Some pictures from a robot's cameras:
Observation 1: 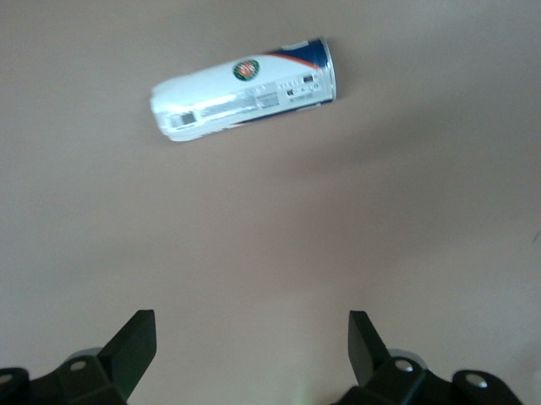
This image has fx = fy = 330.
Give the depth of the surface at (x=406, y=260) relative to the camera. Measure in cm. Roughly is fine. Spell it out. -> Fifty-two centimetres
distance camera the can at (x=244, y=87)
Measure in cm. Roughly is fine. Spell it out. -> Thirty-six centimetres
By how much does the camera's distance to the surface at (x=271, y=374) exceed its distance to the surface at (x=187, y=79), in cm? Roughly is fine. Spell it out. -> Twenty-three centimetres
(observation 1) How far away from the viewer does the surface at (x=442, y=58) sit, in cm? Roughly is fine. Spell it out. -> Forty-two centimetres
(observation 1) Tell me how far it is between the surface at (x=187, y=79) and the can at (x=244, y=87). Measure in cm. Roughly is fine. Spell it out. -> Seven centimetres
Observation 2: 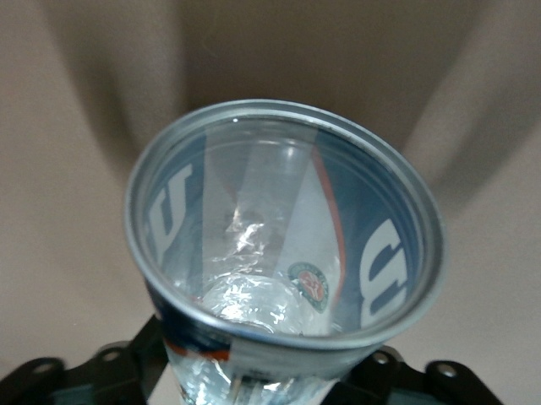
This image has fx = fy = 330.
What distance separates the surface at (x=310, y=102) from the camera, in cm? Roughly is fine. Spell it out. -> Eleven centimetres
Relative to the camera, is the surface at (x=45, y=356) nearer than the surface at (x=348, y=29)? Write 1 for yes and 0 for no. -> 0
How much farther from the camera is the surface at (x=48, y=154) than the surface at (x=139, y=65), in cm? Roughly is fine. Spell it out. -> Three centimetres
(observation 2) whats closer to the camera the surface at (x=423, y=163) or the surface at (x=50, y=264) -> The surface at (x=423, y=163)
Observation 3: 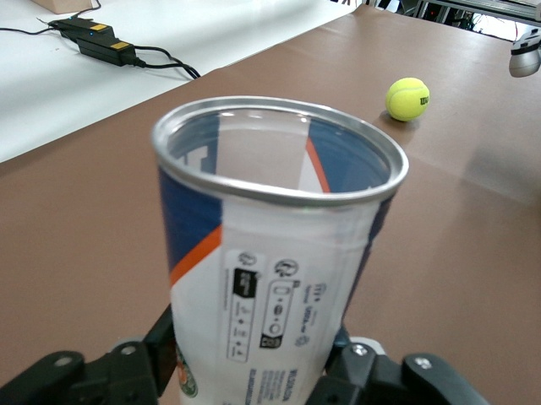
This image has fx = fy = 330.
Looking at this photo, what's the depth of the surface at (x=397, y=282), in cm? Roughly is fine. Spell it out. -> Thirty-two centimetres
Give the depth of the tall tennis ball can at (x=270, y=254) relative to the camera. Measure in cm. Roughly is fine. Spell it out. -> Eight centimetres
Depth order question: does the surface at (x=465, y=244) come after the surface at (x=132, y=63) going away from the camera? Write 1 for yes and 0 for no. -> 0
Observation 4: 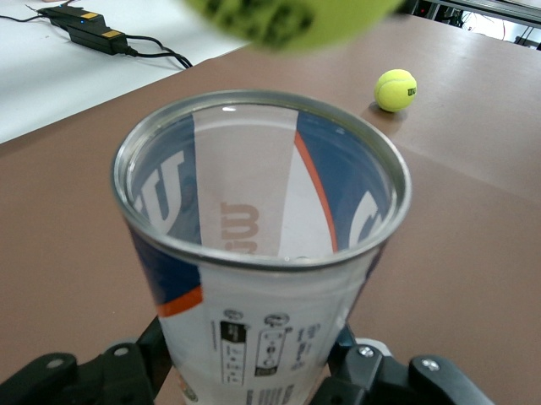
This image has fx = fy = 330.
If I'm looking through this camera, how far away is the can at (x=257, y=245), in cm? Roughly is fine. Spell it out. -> Seventeen centimetres
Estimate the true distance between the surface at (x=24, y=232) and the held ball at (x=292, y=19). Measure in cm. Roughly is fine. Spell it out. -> Thirty-two centimetres
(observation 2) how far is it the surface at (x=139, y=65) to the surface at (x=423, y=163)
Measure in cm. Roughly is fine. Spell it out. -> Ten centimetres
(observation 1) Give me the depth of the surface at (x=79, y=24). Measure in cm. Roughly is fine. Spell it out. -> Forty-one centimetres
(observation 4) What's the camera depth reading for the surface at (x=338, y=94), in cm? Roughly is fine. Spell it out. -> Fifty-nine centimetres
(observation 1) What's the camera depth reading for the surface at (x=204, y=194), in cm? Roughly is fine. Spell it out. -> Forty-eight centimetres
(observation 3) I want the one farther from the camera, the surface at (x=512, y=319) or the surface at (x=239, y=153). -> The surface at (x=512, y=319)
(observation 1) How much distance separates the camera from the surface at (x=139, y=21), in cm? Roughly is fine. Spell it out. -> Forty centimetres
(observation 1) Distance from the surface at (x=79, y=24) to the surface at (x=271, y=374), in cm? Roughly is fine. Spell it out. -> Sixty-two centimetres
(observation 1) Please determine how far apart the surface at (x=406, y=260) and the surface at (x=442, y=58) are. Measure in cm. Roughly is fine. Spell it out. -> Twenty-nine centimetres
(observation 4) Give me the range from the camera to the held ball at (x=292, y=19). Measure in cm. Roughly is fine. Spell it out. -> Thirteen centimetres
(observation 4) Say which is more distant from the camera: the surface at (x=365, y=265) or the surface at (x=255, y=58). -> The surface at (x=255, y=58)
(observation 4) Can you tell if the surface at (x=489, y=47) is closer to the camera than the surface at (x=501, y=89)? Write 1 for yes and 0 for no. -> 0
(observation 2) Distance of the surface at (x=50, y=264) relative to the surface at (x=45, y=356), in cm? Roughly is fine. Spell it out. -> Twenty-four centimetres
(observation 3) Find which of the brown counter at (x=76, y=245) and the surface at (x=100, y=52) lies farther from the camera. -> The surface at (x=100, y=52)
